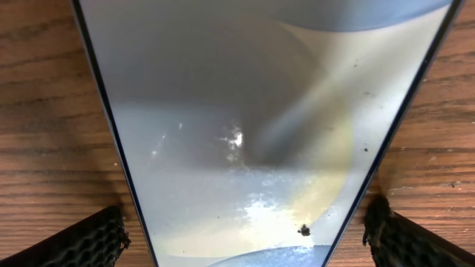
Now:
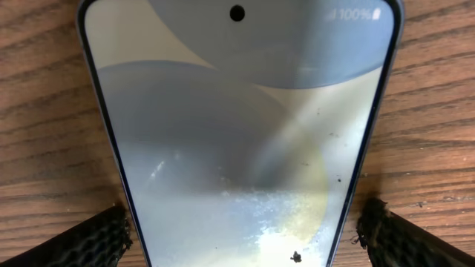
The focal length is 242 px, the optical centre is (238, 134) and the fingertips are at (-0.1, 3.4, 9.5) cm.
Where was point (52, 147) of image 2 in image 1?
[43, 93]
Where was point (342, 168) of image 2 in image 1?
[372, 136]
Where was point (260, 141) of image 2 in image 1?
[282, 99]
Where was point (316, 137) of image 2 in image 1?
[348, 96]
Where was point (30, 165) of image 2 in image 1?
[17, 113]
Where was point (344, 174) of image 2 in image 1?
[372, 143]
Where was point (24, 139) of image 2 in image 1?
[8, 80]
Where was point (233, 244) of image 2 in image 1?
[235, 214]
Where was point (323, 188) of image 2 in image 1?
[345, 158]
